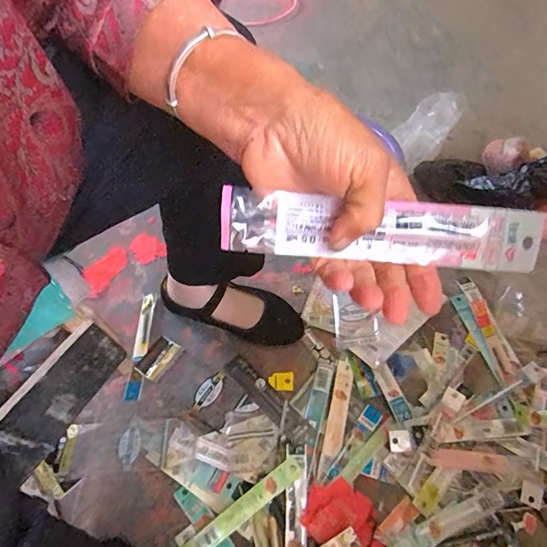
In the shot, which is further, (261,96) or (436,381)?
(436,381)

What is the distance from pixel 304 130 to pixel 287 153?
14 mm

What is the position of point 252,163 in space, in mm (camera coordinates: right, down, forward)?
(-11, -57, 213)

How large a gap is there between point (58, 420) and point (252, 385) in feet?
0.832

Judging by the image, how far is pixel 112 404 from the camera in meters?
0.615

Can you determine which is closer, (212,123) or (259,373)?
(212,123)

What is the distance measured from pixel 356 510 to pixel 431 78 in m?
1.029

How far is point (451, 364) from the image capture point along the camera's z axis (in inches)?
23.93

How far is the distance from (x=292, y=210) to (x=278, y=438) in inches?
16.52

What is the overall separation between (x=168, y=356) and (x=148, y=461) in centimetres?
15.0

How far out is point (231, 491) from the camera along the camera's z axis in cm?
52.7

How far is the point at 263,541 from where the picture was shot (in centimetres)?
49.7

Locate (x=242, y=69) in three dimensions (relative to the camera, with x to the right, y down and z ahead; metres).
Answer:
(-0.016, -0.108, 0.217)

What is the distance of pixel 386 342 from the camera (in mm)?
613

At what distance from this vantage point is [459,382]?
585mm

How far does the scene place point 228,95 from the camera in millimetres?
219

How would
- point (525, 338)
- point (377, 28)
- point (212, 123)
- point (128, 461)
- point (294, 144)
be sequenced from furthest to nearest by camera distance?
1. point (377, 28)
2. point (525, 338)
3. point (128, 461)
4. point (212, 123)
5. point (294, 144)

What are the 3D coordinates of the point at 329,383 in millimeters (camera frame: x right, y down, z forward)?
(83, 162, 597)

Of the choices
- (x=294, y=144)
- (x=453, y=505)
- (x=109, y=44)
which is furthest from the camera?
(x=453, y=505)

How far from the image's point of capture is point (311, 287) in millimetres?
681

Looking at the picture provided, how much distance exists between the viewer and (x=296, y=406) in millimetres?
584

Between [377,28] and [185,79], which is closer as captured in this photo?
[185,79]

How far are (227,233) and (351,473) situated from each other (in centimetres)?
43.2
